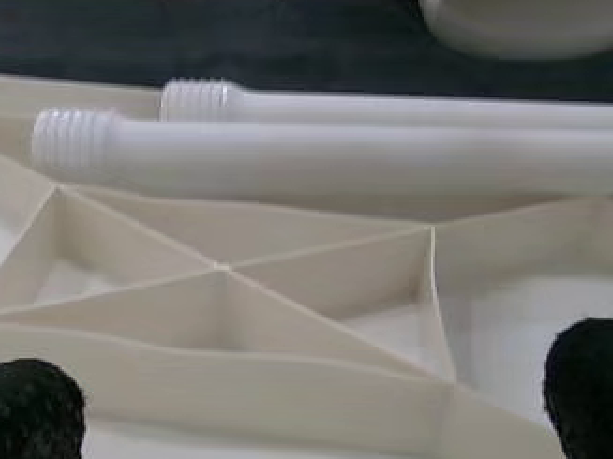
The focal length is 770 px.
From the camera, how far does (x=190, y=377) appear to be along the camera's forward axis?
0.724ft

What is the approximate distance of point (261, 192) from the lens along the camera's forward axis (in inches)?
12.72

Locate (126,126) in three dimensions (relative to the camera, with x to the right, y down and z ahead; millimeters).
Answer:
(-78, -44, 333)

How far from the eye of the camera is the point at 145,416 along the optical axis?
0.726 feet

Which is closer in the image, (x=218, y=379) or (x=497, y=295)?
(x=218, y=379)

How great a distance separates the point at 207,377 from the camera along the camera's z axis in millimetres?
220

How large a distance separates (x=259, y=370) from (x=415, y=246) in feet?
0.321

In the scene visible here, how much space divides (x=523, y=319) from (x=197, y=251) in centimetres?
12.6

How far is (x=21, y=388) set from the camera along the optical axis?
0.085m

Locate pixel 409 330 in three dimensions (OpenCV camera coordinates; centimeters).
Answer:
(3.6, 3.6, 27.1)

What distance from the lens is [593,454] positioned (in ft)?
0.284

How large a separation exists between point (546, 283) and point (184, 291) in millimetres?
150

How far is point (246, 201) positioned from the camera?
0.325 m

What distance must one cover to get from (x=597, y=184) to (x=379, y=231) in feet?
0.314

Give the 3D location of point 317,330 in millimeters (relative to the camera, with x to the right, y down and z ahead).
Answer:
(4, 32, 240)

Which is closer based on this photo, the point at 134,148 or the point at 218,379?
the point at 218,379

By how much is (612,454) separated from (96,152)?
276mm

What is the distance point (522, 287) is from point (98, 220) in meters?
0.169

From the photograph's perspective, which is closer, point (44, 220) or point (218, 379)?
point (218, 379)

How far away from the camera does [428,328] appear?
26.3 centimetres

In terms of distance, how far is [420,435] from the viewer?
8.48 inches
